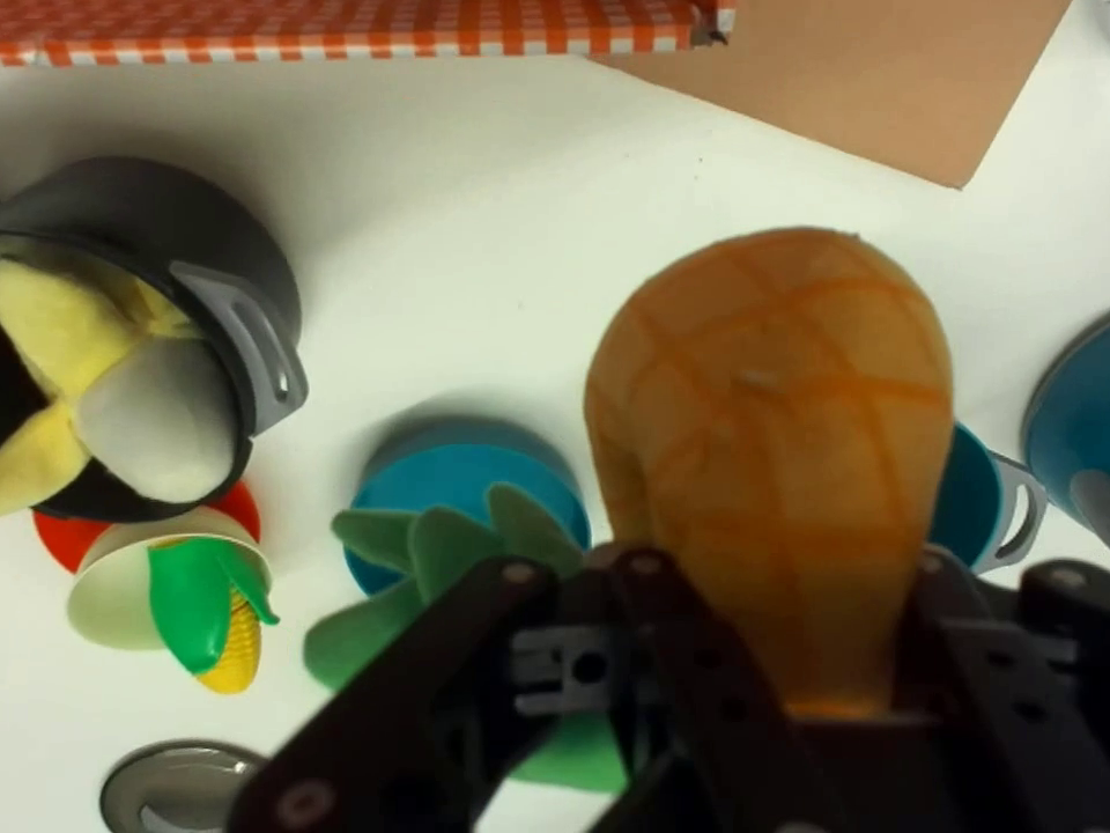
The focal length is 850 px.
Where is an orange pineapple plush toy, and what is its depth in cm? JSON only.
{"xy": [770, 403], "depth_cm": 12.3}
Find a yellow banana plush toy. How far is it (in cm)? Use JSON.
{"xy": [112, 351], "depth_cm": 27.8}
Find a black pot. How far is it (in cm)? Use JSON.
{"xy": [127, 209], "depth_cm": 26.9}
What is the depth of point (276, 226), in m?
0.338
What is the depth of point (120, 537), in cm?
34.7
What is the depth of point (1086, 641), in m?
0.117
